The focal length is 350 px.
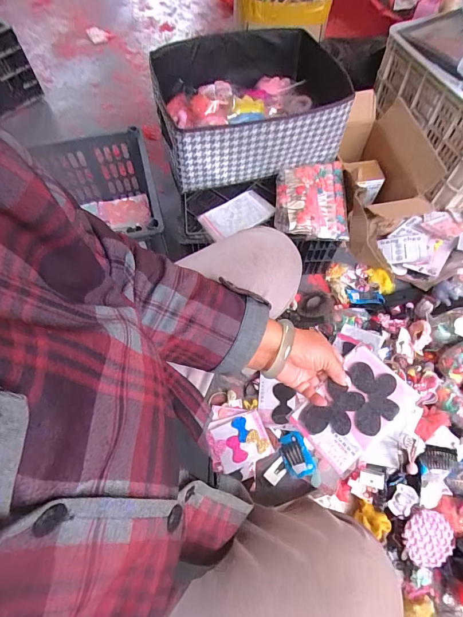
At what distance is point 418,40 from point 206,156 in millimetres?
715

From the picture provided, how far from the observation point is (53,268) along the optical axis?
9.04 inches

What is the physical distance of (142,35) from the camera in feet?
5.699

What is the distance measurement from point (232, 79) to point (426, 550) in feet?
3.922

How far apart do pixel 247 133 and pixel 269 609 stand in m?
0.769

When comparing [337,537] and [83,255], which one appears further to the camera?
[337,537]

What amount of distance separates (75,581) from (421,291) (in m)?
0.963

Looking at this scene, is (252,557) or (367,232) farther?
(367,232)

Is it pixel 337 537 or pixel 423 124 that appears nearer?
pixel 337 537

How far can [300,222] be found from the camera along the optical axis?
0.772 meters

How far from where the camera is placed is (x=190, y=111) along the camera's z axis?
0.916 m

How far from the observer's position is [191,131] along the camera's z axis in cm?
72.1

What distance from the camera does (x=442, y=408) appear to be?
2.516ft

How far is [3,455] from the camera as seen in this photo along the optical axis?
6.01 inches

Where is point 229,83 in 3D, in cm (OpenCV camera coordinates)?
(-0.5, -61.0, 95.4)

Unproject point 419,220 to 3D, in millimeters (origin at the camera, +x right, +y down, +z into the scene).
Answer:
(544, -254, 1019)

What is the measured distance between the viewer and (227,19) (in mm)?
1930

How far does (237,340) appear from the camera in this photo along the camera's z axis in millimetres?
394

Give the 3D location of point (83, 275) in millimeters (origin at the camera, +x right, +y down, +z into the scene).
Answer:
(-102, -23, 243)

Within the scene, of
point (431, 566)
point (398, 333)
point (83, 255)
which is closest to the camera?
point (83, 255)

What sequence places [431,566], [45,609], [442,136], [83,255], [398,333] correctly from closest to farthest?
[45,609]
[83,255]
[431,566]
[398,333]
[442,136]

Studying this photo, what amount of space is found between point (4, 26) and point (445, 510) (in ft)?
6.494

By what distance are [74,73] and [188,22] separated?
73.1 centimetres
